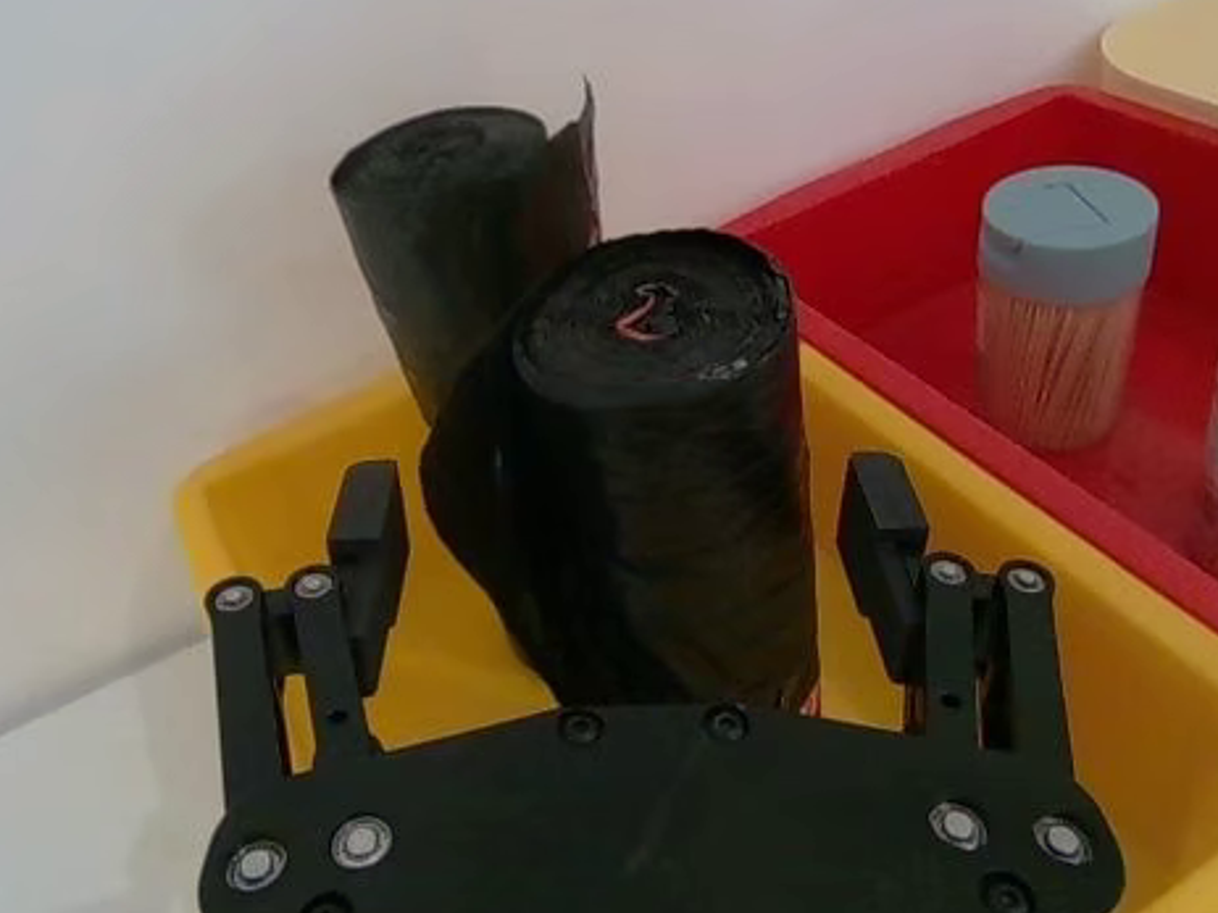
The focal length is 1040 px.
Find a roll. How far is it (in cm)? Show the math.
Position in the image: (466, 203)
Endpoints: (371, 289), (596, 199)
Size in the image = sqrt((596 - 371)**2 + (289 - 199)**2) = 242 px
Actual size ~ 5.5 cm
Depth = focal length * actual size / size in the image = 1040 * 5.5 / 242 = 23.6 cm
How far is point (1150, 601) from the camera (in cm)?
21.7
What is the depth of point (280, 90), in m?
0.294
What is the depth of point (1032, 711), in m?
0.134
